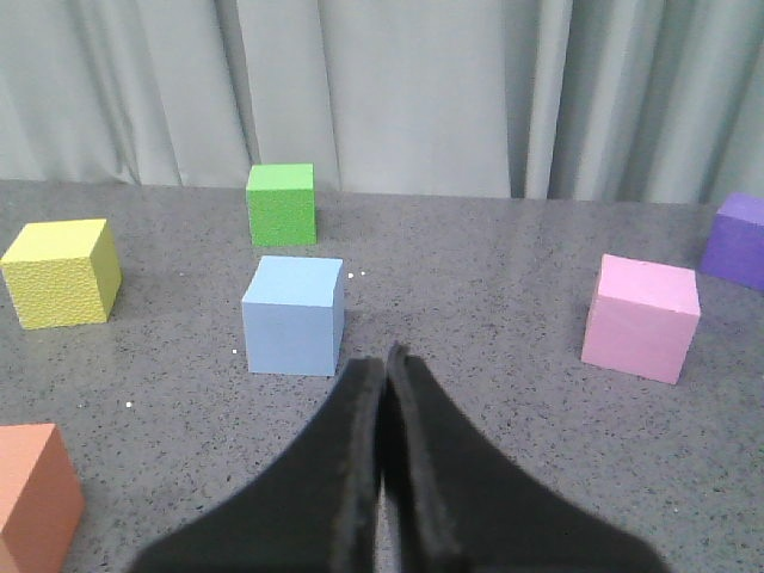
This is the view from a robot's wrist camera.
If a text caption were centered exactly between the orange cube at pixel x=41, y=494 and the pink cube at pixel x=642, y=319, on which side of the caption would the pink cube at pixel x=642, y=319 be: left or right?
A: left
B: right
B

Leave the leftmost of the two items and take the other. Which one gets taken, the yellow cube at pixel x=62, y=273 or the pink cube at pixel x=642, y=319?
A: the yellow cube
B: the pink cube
B

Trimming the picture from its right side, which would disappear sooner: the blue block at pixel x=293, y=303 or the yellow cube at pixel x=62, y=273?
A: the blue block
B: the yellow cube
A

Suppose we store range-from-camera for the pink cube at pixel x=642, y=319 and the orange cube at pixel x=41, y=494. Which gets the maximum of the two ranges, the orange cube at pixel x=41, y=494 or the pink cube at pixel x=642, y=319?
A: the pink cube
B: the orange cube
A

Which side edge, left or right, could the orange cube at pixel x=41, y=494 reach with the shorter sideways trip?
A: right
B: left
B

